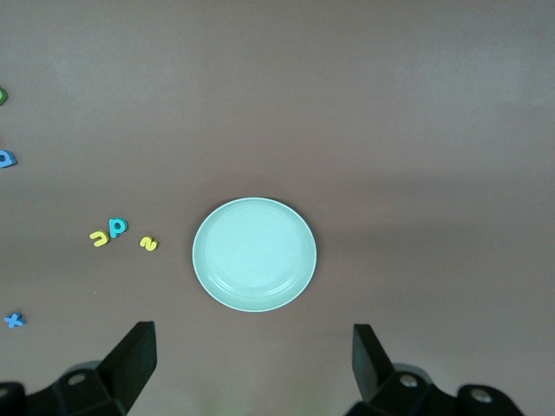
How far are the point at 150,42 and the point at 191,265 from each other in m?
0.346

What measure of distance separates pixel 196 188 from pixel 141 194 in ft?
0.286

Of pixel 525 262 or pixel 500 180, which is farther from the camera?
pixel 525 262

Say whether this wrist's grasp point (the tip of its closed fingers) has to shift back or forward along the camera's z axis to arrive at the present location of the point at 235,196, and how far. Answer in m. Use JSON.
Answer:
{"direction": "forward", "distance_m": 0.371}

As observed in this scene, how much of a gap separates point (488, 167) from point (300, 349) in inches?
17.71

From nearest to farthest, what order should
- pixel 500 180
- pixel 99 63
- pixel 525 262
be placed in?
pixel 99 63, pixel 500 180, pixel 525 262

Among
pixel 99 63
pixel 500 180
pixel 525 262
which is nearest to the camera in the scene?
pixel 99 63

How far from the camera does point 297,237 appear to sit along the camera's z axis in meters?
0.550

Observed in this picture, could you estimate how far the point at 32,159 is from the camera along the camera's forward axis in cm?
50.8

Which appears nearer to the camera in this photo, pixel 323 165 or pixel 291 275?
pixel 323 165

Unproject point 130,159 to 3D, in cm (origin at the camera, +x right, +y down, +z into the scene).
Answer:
(-22.9, -7.6, 51.4)

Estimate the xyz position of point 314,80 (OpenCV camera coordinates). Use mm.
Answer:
(51, -190, 492)

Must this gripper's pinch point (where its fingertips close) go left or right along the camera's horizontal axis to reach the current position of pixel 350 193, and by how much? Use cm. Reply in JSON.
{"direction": "right", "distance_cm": 12.5}

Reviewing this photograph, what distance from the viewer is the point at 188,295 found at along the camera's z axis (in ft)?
1.903

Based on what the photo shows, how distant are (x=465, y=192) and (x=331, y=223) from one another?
0.224 meters

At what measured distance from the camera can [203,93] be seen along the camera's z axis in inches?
19.34

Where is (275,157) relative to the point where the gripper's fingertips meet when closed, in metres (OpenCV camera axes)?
(0.004, -0.140, 0.356)

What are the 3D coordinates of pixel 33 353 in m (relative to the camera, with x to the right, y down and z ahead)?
(-0.445, 0.260, 0.600)

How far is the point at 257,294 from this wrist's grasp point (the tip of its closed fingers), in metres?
0.420

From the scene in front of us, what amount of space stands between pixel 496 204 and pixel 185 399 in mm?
664

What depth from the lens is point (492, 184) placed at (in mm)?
543

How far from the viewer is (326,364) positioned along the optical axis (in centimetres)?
62.9

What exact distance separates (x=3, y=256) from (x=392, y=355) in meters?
0.701

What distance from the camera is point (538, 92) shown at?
0.508 m

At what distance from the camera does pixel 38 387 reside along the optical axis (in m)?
0.620

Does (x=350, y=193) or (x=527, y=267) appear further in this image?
(x=527, y=267)

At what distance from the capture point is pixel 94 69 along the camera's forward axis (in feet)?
1.567
